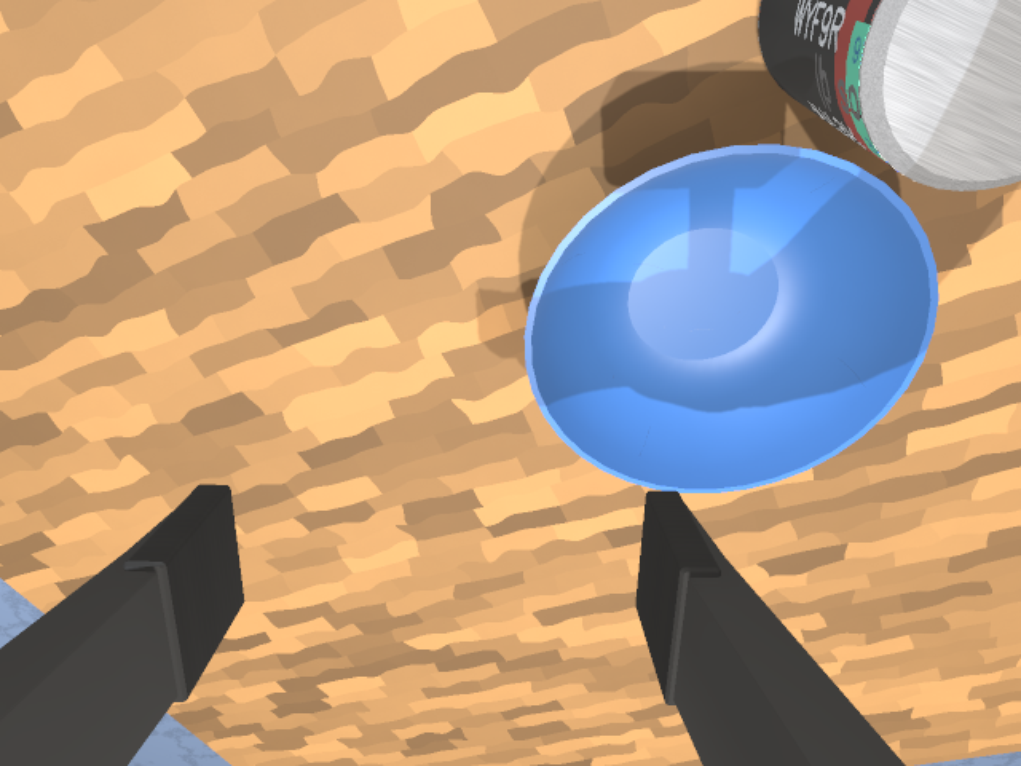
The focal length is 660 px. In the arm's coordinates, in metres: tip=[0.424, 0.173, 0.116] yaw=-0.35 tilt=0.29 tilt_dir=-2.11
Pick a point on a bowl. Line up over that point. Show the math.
Bowl: at (731, 318)
Going straight down, the gripper lands at: (505, 182)
Gap right in the picture ≈ 0.112 m
Gap up in the picture ≈ -0.061 m
Picture right, in the arm's axes = (cos(yaw), sin(yaw)) = (cos(-0.35), sin(-0.35)) = (0.939, -0.343)
Picture up, in the arm's axes = (-sin(yaw), cos(yaw)) = (0.343, 0.939)
Move = gap right × picture right + gap up × picture up = 0.112 × (0.939, -0.343) + (-0.061) × (0.343, 0.939) = (0.084, -0.096) m
Target = tip + move = (0.424, 0.173) + (0.084, -0.096) = (0.508, 0.077) m
Length of the move = √(0.084² + (-0.096)²) = 0.128 m
Already lined up (within 0.02 m)? 0.128 ≥ 0.02, so no
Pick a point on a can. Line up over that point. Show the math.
Can: at (908, 80)
Going straight down, the gripper lands at: (505, 182)
Gap right in the picture ≈ 0.106 m
Gap up in the picture ≈ 0.064 m
Picture right, in the arm's axes = (cos(yaw), sin(yaw)) = (cos(-0.35), sin(-0.35)) = (0.939, -0.343)
Picture up, in the arm's axes = (-sin(yaw), cos(yaw)) = (0.343, 0.939)
Move = gap right × picture right + gap up × picture up = 0.106 × (0.939, -0.343) + 0.064 × (0.343, 0.939) = (0.121, 0.024) m
Target = tip + move = (0.424, 0.173) + (0.121, 0.024) = (0.545, 0.197) m
Length of the move = √(0.121² + 0.024²) = 0.123 m
Already lined up (within 0.02 m)? 0.123 ≥ 0.02, so no
